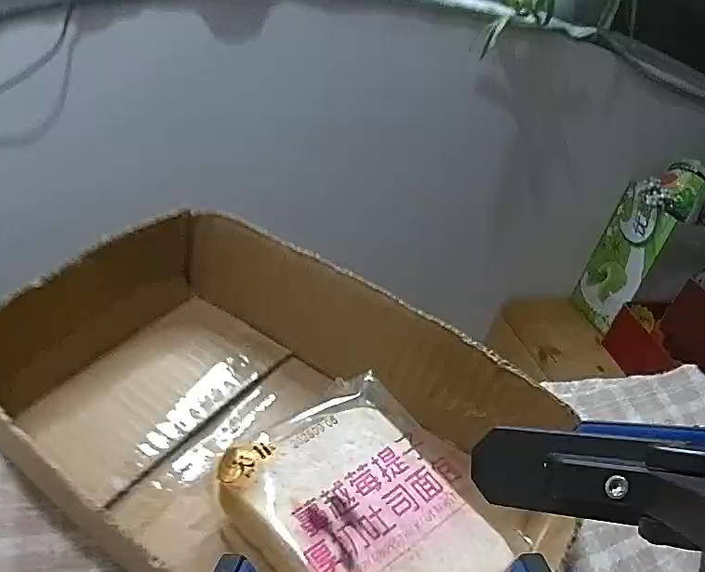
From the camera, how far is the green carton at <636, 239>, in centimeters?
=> That's 82.2 centimeters.
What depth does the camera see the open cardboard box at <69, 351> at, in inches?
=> 11.0 inches from the camera.
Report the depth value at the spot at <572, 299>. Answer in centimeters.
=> The depth is 95.5 centimeters.
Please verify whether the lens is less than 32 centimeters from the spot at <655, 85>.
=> no
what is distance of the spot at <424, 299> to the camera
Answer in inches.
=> Around 33.4 inches.
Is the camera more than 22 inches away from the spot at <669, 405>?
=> no
